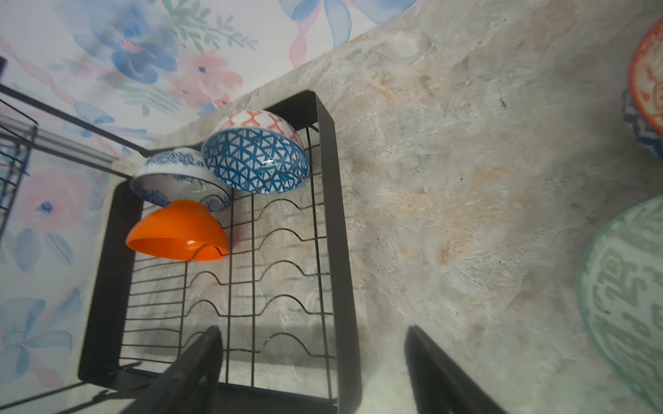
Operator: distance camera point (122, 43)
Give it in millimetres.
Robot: About 345 millimetres.
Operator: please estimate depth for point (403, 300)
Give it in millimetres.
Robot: About 221 millimetres.
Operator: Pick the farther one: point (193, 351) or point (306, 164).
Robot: Point (306, 164).
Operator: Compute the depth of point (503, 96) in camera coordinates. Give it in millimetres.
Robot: About 221 millimetres.
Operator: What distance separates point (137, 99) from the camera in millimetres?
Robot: About 446 millimetres.
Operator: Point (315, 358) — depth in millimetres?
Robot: About 248 millimetres.
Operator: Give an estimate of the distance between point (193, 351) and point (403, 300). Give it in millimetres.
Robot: About 197 millimetres.
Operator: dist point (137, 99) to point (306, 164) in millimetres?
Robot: About 404 millimetres.
